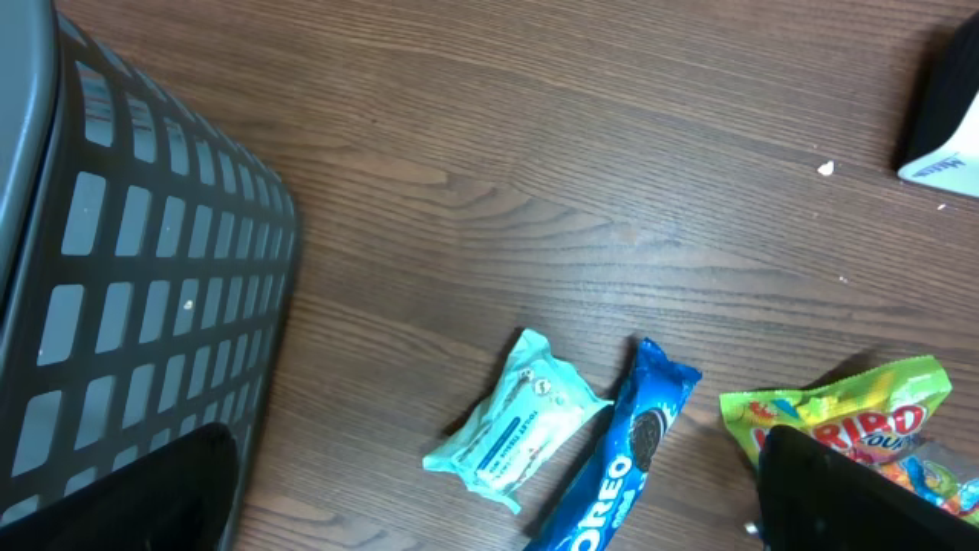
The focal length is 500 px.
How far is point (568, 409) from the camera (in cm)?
35.7
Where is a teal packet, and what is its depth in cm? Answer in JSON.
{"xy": [542, 403], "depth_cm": 35.7}
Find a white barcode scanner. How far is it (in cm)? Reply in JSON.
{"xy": [939, 167], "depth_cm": 33.6}
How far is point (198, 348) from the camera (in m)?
0.253
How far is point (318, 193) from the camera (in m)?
0.395
